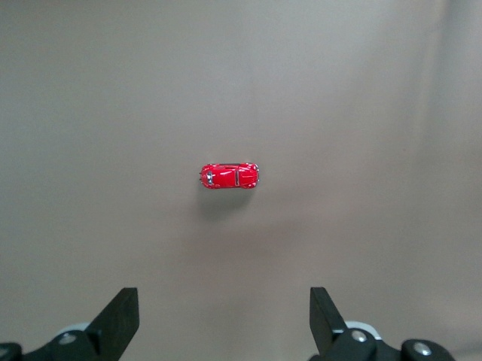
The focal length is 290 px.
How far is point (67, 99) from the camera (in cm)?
53.2
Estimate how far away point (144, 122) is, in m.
0.541
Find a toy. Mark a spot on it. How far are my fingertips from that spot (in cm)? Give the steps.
Where the fingertips would meet: at (225, 293), depth ≈ 16.4 cm
Toy: at (230, 177), depth ≈ 53.2 cm
Forward = object depth − fingertip depth = 53.2 − 16.4 = 36.8 cm
Right of the fingertips ≈ -1.4 cm
Down from the fingertips ≈ -7.4 cm
Total distance = √(forward² + right² + down²) = √(36.8² + (-1.4)² + (-7.4)²) = 37.6 cm
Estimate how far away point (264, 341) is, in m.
0.637
